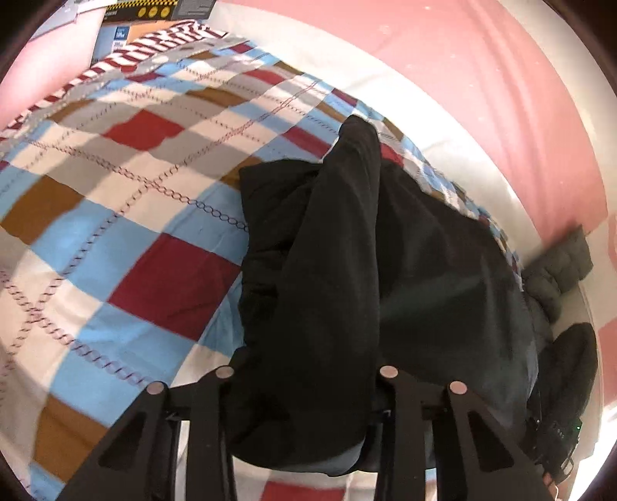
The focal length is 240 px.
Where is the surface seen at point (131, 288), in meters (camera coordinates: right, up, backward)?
(-0.118, -0.016, -0.129)

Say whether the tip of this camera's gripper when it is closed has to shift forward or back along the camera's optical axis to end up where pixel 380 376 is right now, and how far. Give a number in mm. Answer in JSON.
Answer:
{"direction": "back", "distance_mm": 49}

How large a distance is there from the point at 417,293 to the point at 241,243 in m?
0.144

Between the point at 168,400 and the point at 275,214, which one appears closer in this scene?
the point at 168,400

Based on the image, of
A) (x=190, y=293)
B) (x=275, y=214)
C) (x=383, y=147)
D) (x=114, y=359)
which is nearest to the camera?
(x=114, y=359)

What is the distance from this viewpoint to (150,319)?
0.421 ft

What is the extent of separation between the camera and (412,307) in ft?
0.507

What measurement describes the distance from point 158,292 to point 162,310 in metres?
0.013

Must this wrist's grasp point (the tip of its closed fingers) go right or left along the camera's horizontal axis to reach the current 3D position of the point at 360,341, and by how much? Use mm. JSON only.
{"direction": "right", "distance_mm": 22}

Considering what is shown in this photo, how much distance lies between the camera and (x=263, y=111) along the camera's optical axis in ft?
1.024

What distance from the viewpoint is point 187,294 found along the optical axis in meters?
0.150

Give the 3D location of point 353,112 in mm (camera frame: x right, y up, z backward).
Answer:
(111, 354, -462)

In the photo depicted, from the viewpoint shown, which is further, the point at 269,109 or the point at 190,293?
the point at 269,109

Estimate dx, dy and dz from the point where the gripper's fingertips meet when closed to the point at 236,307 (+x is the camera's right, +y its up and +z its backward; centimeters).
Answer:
(-5.0, 0.4, -3.5)

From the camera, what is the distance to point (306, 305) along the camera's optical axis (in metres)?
0.098

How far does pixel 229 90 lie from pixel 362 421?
0.432 meters

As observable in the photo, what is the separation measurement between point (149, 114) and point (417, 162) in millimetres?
577

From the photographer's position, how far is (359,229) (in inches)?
4.70

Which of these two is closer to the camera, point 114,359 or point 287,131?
point 114,359

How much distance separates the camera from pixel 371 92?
1.635 ft

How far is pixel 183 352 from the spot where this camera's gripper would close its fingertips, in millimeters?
82

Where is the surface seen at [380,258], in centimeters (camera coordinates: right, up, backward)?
(5.2, 0.5, -16.0)

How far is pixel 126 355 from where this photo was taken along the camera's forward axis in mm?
108

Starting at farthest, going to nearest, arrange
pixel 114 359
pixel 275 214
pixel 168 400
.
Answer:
pixel 275 214 > pixel 114 359 > pixel 168 400

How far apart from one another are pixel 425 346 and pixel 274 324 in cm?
11.8

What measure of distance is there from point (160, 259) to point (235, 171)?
128 mm

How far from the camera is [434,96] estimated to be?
1.475 feet
